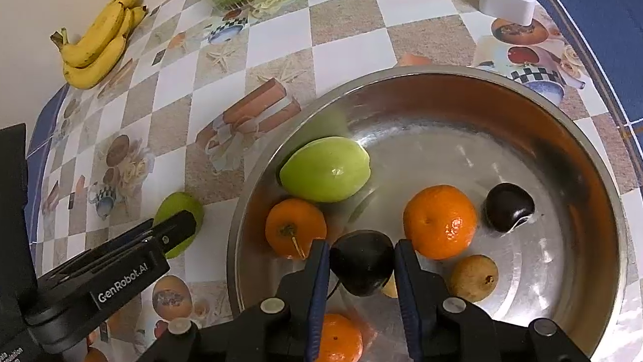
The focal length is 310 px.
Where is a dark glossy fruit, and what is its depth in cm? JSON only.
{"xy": [362, 262], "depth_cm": 11.3}
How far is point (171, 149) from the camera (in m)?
0.252
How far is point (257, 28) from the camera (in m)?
0.276
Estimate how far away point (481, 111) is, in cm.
18.0
